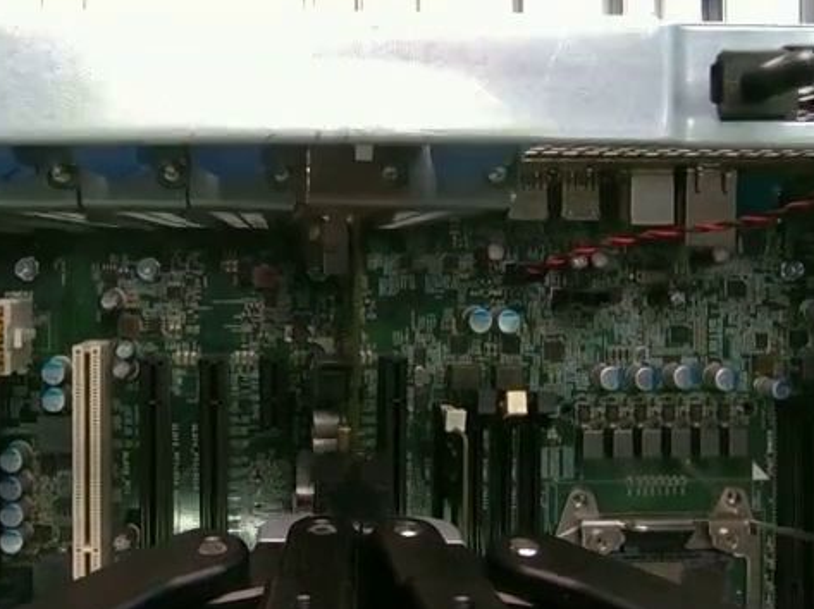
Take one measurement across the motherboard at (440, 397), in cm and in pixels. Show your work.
Real span ≈ 27.6 cm
Edge pixels: (3, 394), (789, 401)
Span in pixels = √((789 − 3)² + (401 − 394)²) = 786 px
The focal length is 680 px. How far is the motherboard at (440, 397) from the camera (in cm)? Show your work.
Depth = focal length × real span ÷ span in pixels = 680 × 27.6 ÷ 786 = 23.9 cm
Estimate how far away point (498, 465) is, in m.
0.23
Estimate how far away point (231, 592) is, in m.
0.09
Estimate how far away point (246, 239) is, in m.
0.23
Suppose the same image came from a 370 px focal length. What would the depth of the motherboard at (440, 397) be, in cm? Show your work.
Depth = focal length × real span ÷ span in pixels = 370 × 27.6 ÷ 786 = 13.0 cm
